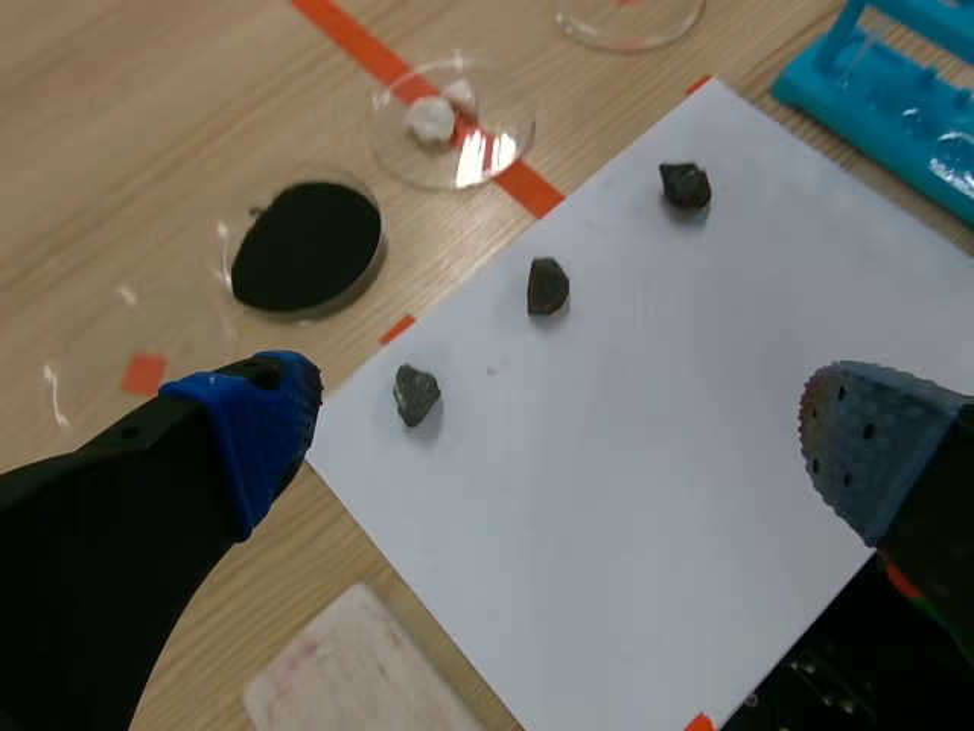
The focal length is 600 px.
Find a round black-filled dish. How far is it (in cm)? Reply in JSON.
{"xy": [309, 255], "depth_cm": 29.8}
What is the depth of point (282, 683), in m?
0.227
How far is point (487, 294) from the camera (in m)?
0.290
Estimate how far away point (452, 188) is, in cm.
31.2
